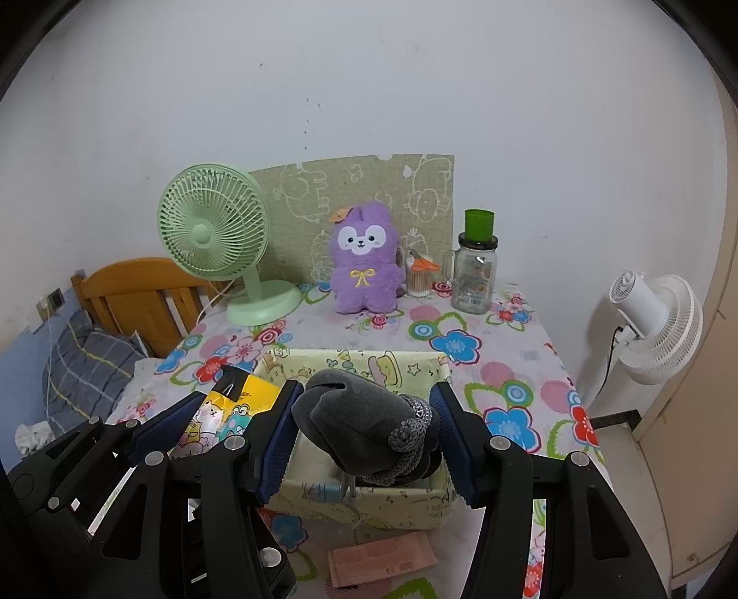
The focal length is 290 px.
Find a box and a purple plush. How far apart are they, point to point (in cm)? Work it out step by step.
Box: pixel (313, 490), depth ≈ 16.8 cm
Purple plush: pixel (367, 277), depth ≈ 50.9 cm
Difference in the image plane ≈ 19.3 cm
Depth difference = 50.9 - 16.8 = 34.1 cm
Distance = sqrt(difference in the image plane^2 + depth difference^2) = sqrt(19.3^2 + 34.1^2) = 39.2 cm
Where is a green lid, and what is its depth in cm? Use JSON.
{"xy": [478, 221], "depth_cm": 42.5}
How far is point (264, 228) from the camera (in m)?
0.425
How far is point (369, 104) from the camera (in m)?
0.448
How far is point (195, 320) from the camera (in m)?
0.750
